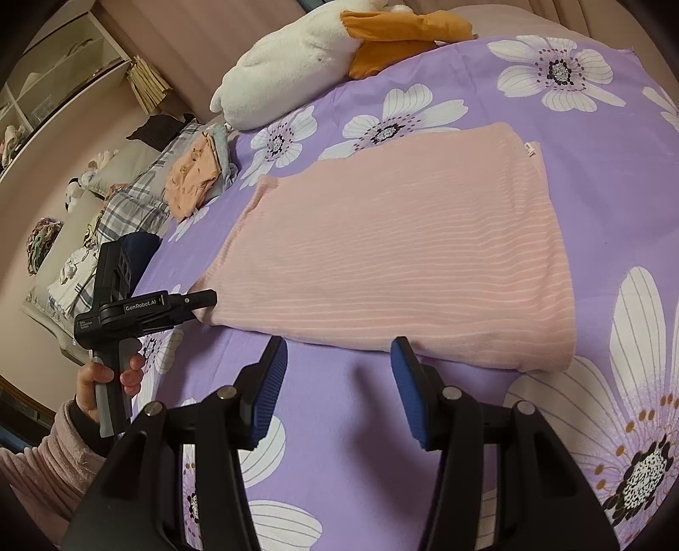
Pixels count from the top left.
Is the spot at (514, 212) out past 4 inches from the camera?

yes

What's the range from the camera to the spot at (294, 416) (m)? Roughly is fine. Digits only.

0.17

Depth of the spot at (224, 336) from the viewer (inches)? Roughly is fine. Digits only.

10

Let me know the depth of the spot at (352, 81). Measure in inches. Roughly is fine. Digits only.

16

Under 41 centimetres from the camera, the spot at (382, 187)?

yes

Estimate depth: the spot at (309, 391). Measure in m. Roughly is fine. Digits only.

0.17

